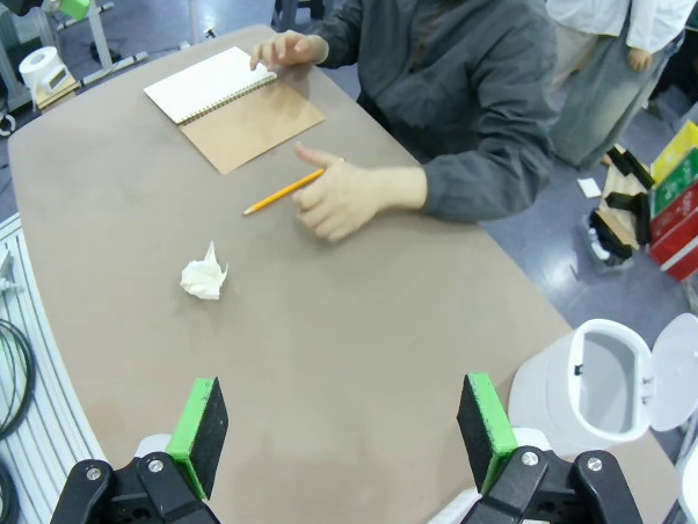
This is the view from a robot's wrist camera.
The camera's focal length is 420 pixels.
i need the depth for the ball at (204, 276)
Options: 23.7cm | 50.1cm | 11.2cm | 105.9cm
50.1cm
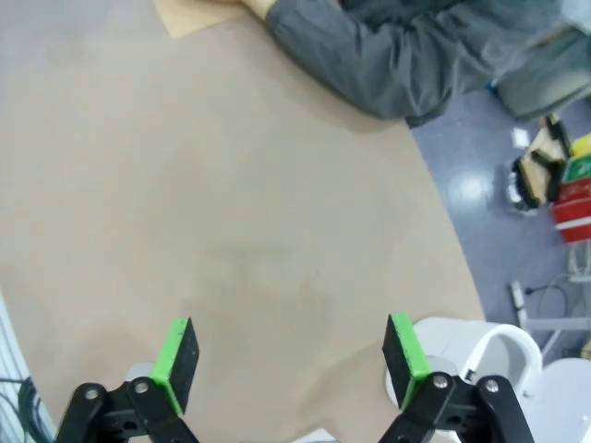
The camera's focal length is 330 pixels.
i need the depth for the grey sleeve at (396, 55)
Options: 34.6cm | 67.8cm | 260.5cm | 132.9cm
34.6cm
